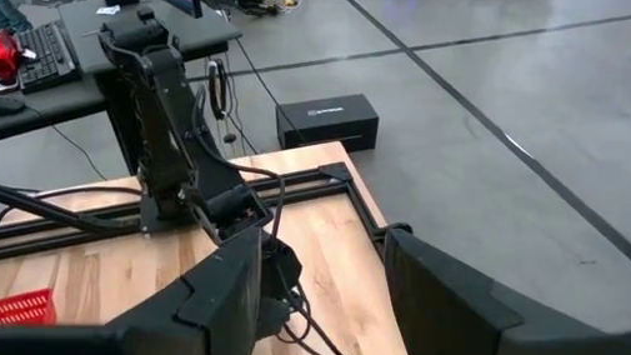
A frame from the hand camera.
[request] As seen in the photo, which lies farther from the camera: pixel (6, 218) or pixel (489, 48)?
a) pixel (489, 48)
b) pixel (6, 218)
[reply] a
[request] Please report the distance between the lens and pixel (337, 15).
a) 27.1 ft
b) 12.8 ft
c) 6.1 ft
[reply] b
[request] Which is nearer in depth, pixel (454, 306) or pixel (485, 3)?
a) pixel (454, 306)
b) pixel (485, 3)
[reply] a
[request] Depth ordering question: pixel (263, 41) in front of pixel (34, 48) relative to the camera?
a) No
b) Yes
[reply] a
